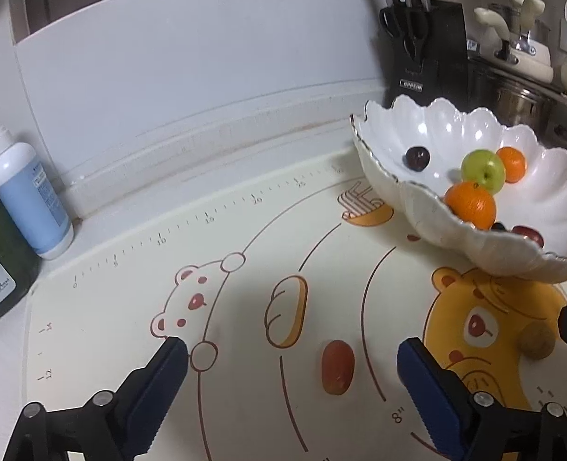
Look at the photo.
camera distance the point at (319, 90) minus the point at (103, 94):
148 millimetres
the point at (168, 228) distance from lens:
259 millimetres
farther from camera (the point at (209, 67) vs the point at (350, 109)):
The point at (350, 109)
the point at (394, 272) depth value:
193 millimetres
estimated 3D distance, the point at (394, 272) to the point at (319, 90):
326 millimetres
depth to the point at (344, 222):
240 millimetres
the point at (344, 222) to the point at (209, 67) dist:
254 millimetres
